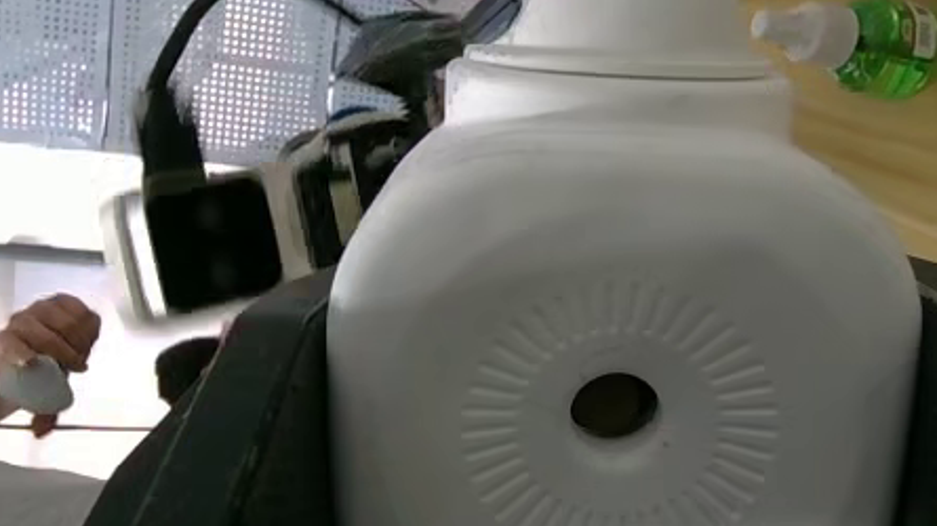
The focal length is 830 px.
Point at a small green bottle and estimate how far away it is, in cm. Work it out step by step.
Pixel: (876, 43)
Edge pixels: (837, 77), (852, 1)
Span in the image = √((852 − 837)² + (77 − 1)²) = 77 px
Actual span ≈ 3.3 cm
Distance = focal length × actual span ÷ span in the image = 830 × 3.3 ÷ 77 = 35.6 cm
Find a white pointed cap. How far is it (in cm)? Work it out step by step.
Pixel: (815, 32)
Edge pixels: (805, 3), (805, 59)
Span in the image = 59 − 3 = 56 px
Actual span ≈ 2.4 cm
Distance = focal length × actual span ÷ span in the image = 830 × 2.4 ÷ 56 = 35.6 cm
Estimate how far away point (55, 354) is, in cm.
83.9
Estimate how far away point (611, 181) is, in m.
0.071
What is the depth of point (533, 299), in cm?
7.3
